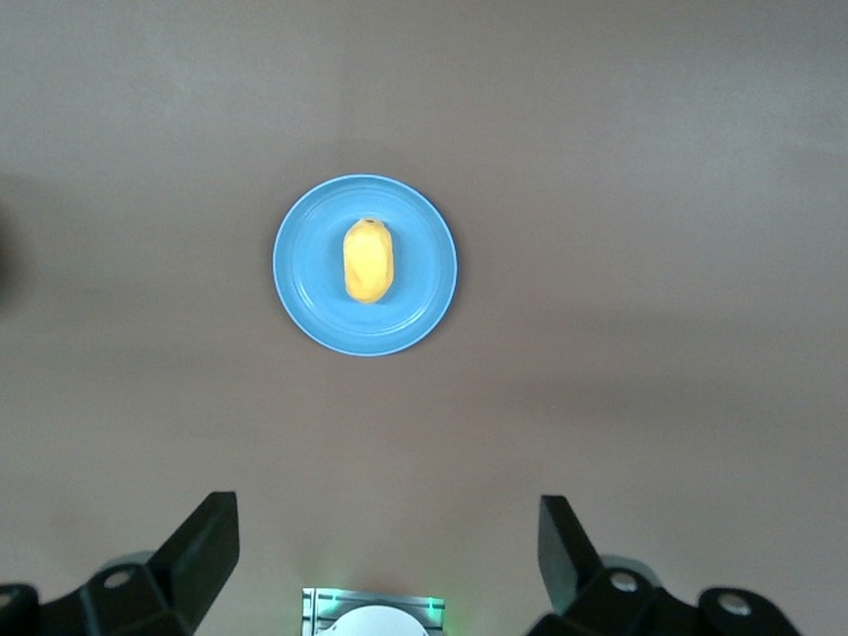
If each had a box made to fit it snugly and you swapped their boxes, which would rattle around loosely, the plate at [306, 297] or the potato?
=> the potato
Would the potato fit inside a box that only just holds the plate at [306, 297]?
=> yes
